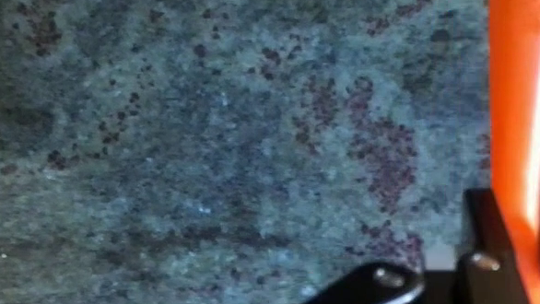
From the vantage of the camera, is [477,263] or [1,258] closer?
[477,263]

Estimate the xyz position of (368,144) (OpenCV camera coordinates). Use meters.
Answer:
(0.044, -0.004, 0.304)

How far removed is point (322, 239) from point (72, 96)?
0.419ft

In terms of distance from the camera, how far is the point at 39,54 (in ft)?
1.07

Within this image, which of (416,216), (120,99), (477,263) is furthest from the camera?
(120,99)

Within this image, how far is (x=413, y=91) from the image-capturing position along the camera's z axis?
305 millimetres

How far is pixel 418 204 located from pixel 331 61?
0.08 metres

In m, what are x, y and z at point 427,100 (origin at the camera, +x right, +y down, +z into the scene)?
(0.072, -0.024, 0.304)

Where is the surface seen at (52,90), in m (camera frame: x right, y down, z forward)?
(-0.094, -0.027, 0.322)

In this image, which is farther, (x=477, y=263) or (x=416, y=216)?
(x=416, y=216)

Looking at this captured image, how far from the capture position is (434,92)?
0.30 metres

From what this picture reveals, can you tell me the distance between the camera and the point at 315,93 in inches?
12.19

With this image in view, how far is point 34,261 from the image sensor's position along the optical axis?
0.31 metres

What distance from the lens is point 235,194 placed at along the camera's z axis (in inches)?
12.04

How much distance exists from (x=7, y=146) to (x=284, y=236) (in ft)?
0.41

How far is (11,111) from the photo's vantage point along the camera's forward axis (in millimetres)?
322

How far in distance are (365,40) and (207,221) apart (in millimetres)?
108

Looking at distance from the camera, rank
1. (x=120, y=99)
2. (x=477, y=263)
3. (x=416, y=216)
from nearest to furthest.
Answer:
(x=477, y=263)
(x=416, y=216)
(x=120, y=99)

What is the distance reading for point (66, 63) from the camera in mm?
323

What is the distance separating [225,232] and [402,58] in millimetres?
112

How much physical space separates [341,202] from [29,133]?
0.14 meters

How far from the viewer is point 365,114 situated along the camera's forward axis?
1.004 ft
